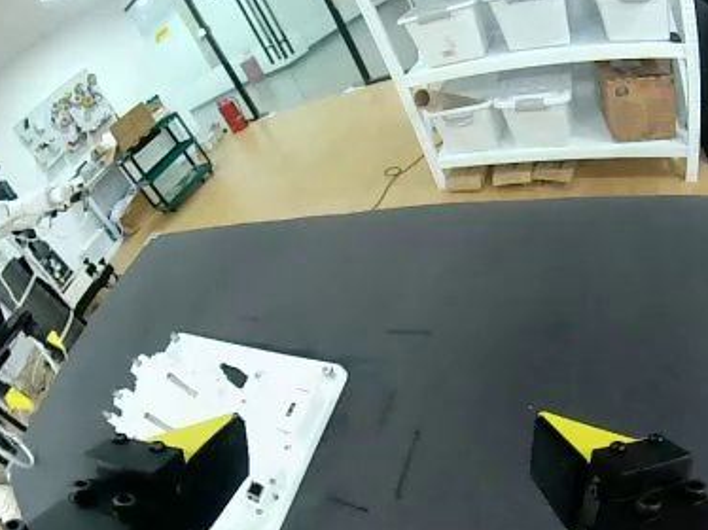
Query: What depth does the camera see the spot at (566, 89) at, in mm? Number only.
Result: 1186
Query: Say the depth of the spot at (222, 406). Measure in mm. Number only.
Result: 394
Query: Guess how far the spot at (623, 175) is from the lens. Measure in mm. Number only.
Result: 1256
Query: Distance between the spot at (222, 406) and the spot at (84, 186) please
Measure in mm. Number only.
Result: 3898
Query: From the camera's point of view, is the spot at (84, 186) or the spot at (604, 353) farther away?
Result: spot at (84, 186)
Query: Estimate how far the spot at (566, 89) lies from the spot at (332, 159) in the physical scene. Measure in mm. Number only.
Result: 1440
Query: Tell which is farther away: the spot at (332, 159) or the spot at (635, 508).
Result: spot at (332, 159)
